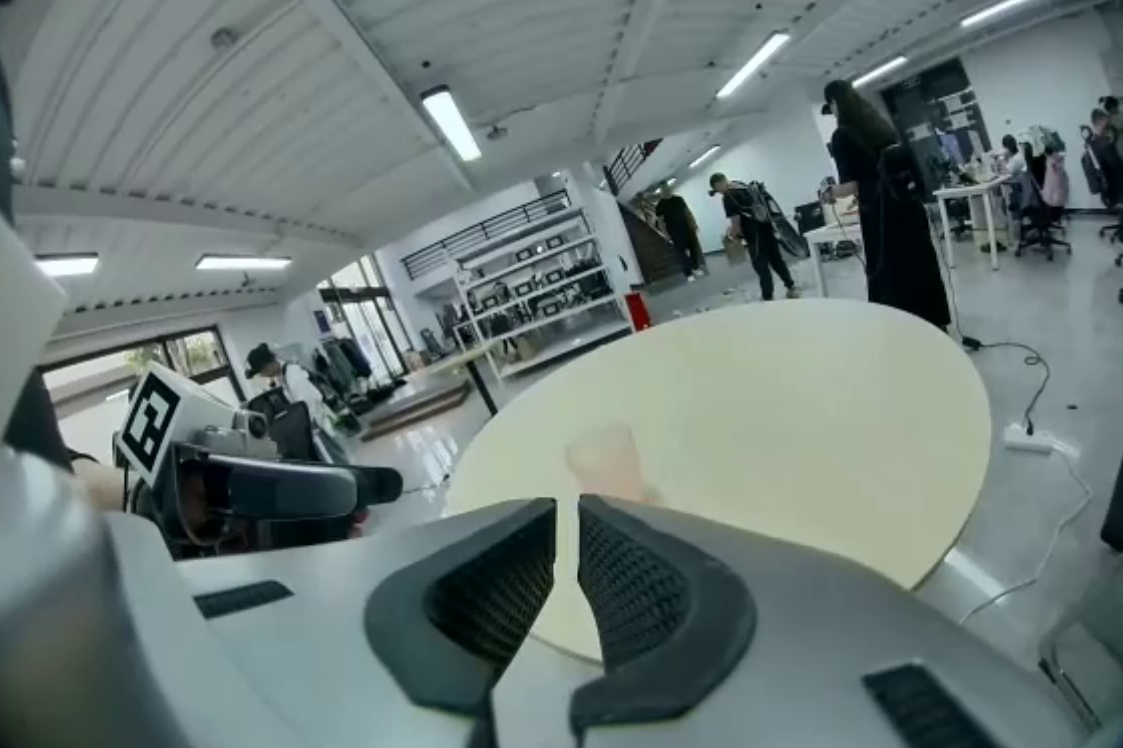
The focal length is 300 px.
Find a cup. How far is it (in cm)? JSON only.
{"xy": [608, 458], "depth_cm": 28.0}
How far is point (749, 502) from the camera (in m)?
0.266
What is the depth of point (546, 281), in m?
4.102
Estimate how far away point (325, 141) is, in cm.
183.4
